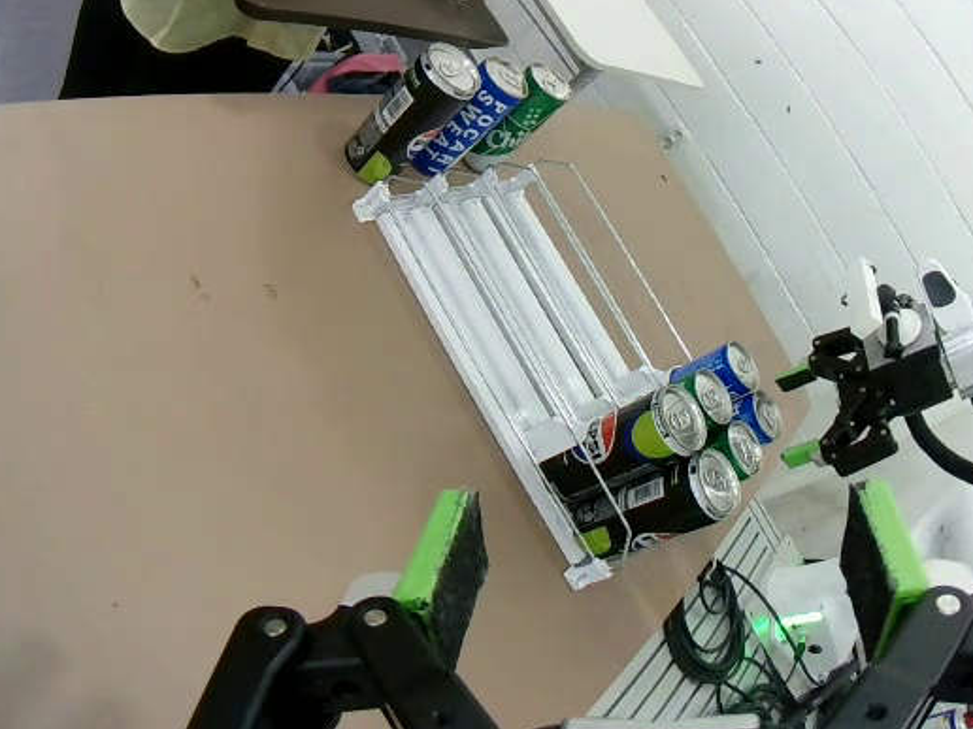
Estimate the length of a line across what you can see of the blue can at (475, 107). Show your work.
Physical size ≈ 13.5 cm
Edge pixels: (415, 168), (518, 66)
Size in the image = sqrt((518 - 415)^2 + (168 - 66)^2) = 145 px
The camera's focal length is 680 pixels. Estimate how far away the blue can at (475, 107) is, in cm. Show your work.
Distance = focal length * physical size / size in the image = 680 * 13.5 / 145 = 63.3 cm
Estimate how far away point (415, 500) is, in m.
0.474
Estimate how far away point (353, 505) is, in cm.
43.7
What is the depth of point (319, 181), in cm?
55.6
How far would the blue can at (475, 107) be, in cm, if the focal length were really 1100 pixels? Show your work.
Distance = focal length * physical size / size in the image = 1100 * 13.5 / 145 = 102.4 cm
